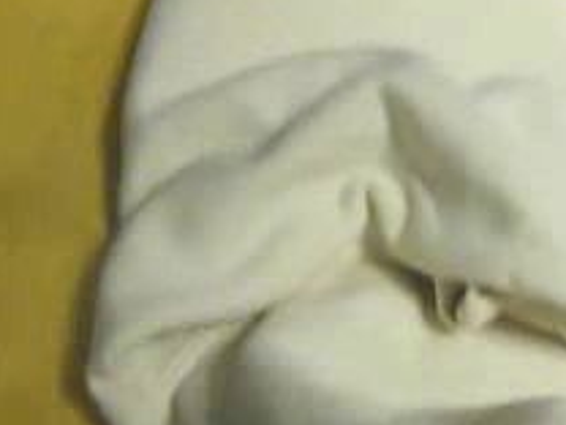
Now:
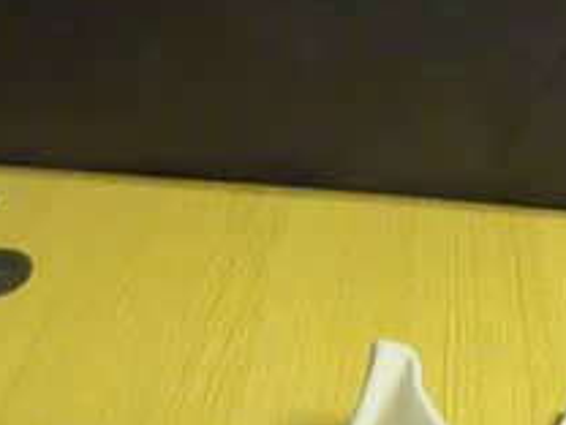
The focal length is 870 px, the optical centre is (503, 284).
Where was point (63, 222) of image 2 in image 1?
out of view
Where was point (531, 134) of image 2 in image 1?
out of view
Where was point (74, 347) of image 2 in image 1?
out of view
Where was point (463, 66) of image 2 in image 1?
out of view
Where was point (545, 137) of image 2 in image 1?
out of view
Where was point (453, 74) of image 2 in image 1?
out of view
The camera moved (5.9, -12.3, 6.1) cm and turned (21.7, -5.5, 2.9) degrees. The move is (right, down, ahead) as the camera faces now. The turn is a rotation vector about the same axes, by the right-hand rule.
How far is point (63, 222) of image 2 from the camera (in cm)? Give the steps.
Match in image 1: out of view, so can't triangulate
Estimated depth ≈ 52.0 cm
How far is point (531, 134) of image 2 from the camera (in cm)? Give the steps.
Match in image 1: out of view, so can't triangulate
Estimated depth ≈ 53.5 cm
